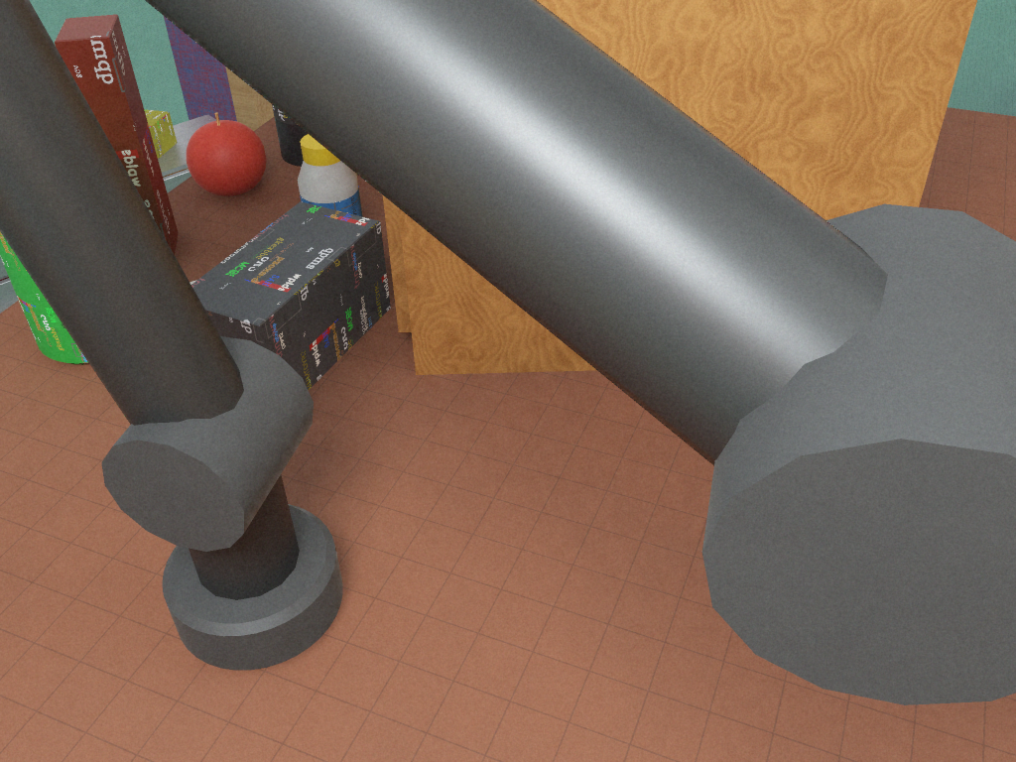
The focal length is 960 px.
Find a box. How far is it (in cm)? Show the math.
Location: (302, 288)
Opposite edges: (263, 230), (351, 346)
Apparent size = sqrt((351 - 263)^2 + (346 - 230)^2) = 146 px
True size: about 9.5 cm
Depth = focal length * true size / apparent size = 960 * 9.5 / 146 = 62.5 cm
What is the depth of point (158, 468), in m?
0.384
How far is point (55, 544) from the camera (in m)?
0.526
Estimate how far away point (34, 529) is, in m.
0.534
